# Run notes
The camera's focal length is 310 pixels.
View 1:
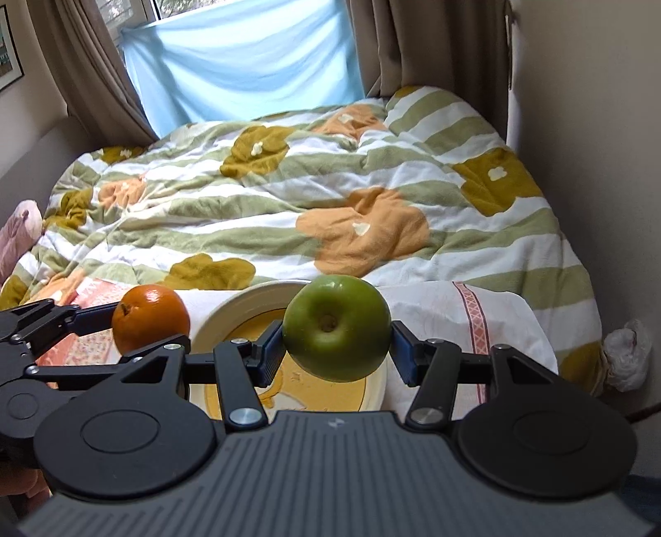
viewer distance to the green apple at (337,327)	11.8 cm.
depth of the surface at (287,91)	128.0 cm.
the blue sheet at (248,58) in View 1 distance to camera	116.7 cm.
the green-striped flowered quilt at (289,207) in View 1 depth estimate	74.3 cm.
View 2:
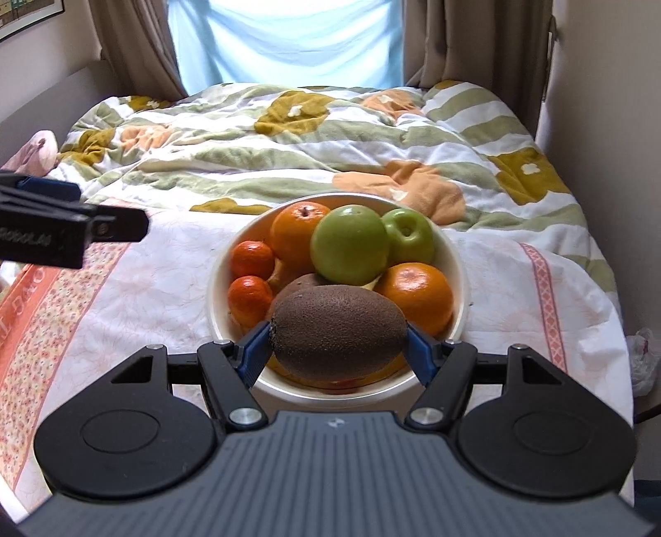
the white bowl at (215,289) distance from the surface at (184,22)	165.2 cm.
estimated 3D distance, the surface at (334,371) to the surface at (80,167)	117.0 cm.
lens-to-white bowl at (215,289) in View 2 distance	22.6 cm.
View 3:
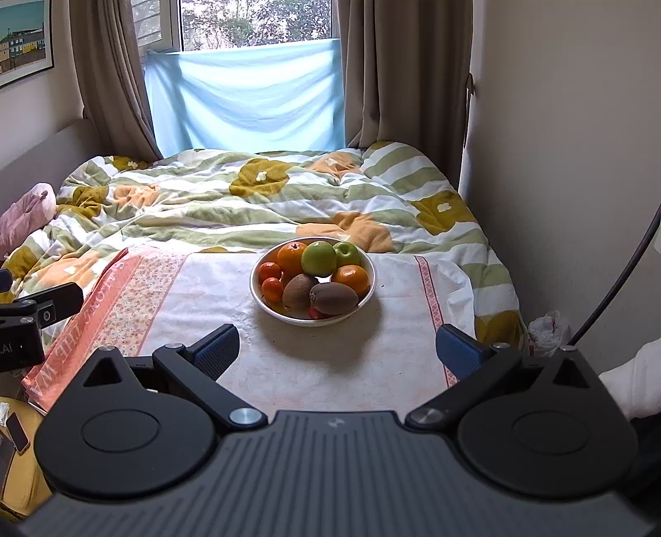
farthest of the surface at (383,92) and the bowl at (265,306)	The surface at (383,92).
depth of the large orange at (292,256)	49.3 cm.
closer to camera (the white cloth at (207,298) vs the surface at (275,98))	The white cloth at (207,298).
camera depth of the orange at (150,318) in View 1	14.9 cm.
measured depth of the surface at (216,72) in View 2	131.4 cm.
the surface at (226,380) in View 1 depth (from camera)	7.3 cm.
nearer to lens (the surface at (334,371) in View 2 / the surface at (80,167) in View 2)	The surface at (334,371) in View 2.
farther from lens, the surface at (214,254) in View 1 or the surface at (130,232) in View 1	The surface at (130,232) in View 1.
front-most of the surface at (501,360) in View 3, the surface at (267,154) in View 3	The surface at (501,360) in View 3.
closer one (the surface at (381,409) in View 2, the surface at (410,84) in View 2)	The surface at (381,409) in View 2.
